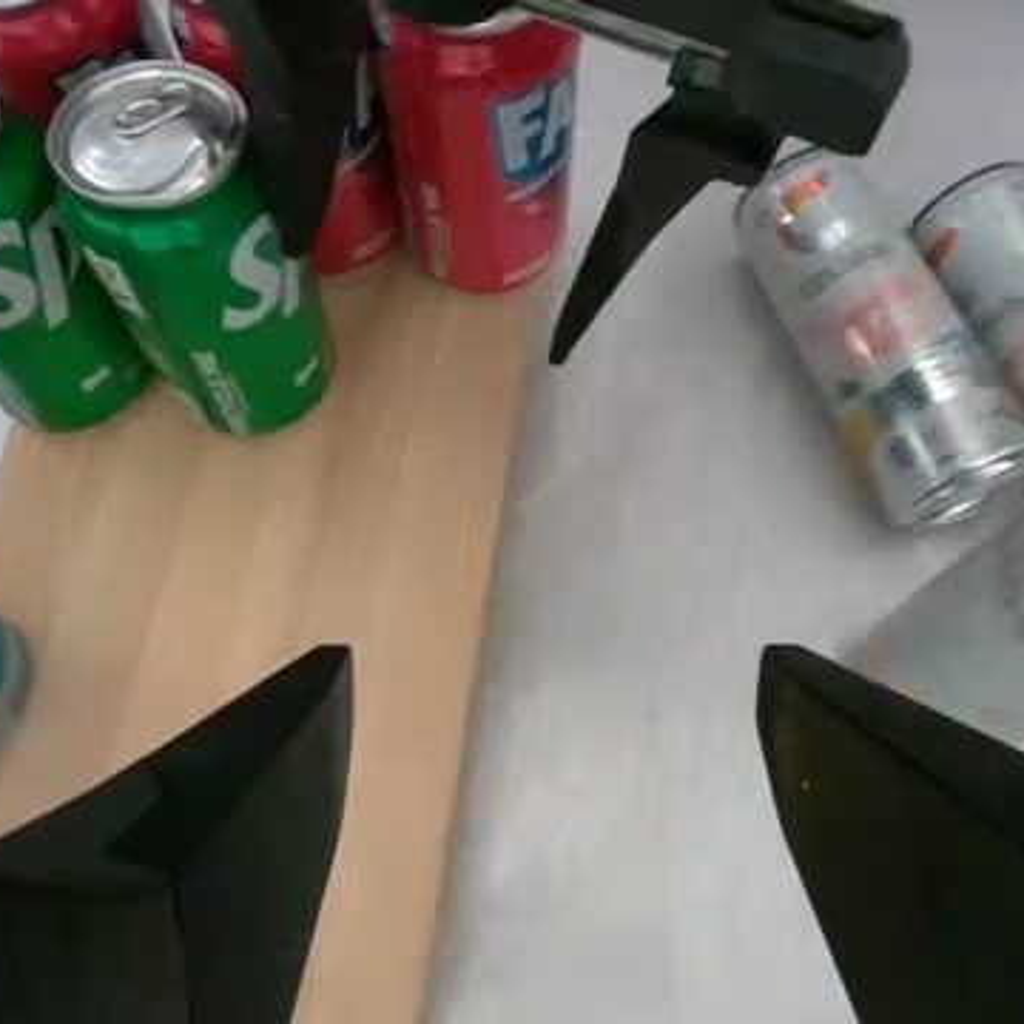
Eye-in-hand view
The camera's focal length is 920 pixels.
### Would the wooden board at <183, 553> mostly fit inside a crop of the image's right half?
No

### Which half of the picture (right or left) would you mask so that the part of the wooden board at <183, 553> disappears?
Left

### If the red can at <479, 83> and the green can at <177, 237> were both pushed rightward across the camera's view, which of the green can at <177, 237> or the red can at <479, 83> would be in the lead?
The red can

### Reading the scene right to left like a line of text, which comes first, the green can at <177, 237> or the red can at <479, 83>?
The red can

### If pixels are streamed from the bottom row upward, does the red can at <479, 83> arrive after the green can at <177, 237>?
Yes

